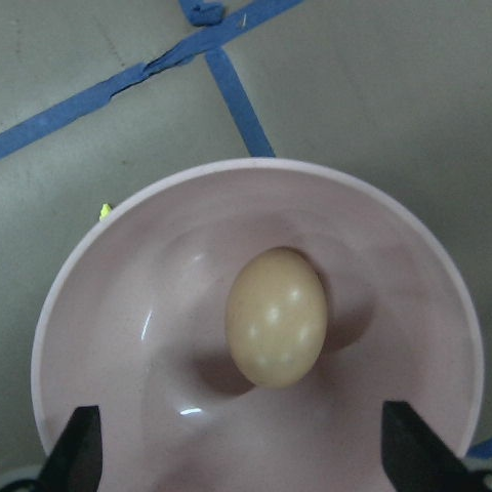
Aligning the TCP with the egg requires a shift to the right.
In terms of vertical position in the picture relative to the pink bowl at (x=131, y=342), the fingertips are further down.
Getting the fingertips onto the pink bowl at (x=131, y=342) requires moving 0.043 m left, 0.010 m up and 0.051 m forward.
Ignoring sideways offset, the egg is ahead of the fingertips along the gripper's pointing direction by 0.031 m.
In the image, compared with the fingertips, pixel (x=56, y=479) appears lower.
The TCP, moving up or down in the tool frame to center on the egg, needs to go 0.035 m up.
